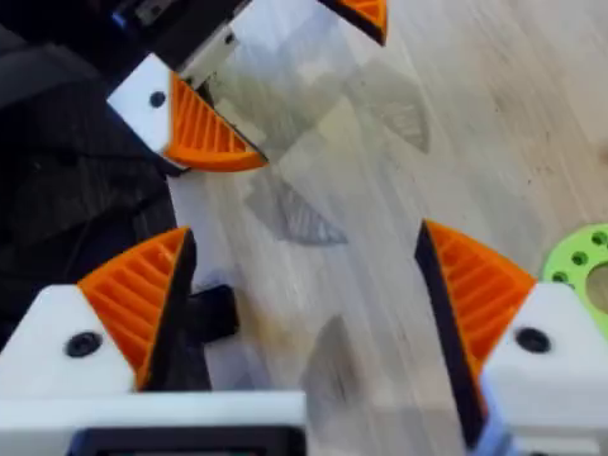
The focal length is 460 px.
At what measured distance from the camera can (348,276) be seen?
1.305 ft

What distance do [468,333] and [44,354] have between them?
0.12m

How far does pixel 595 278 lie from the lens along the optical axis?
33.2cm

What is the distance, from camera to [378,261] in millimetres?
392

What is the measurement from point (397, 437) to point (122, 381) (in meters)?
0.28

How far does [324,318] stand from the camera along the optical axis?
395 mm

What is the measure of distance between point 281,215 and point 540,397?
0.35 meters

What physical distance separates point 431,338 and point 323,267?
0.11 metres

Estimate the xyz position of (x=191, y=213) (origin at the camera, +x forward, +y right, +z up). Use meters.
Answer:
(0.467, -0.113, 0.015)

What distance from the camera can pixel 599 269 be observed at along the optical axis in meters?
0.33

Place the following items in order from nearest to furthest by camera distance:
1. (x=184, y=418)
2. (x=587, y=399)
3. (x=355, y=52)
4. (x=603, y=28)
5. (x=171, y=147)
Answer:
(x=587, y=399)
(x=184, y=418)
(x=171, y=147)
(x=603, y=28)
(x=355, y=52)

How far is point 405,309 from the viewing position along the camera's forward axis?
1.231ft

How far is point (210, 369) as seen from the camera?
1.374ft

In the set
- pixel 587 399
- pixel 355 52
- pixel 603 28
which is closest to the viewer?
pixel 587 399

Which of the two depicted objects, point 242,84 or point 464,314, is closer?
point 464,314

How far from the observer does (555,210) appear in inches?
14.02

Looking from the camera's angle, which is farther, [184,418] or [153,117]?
[153,117]

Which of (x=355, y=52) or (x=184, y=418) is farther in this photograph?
(x=355, y=52)

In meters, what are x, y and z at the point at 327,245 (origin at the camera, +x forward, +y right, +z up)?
(0.411, 0.021, -0.015)

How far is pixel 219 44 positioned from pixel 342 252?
0.642 feet

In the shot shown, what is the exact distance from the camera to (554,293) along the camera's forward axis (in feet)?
0.39

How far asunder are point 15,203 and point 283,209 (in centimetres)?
175.3

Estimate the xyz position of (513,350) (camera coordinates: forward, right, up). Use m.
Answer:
(0.102, 0.046, -0.027)
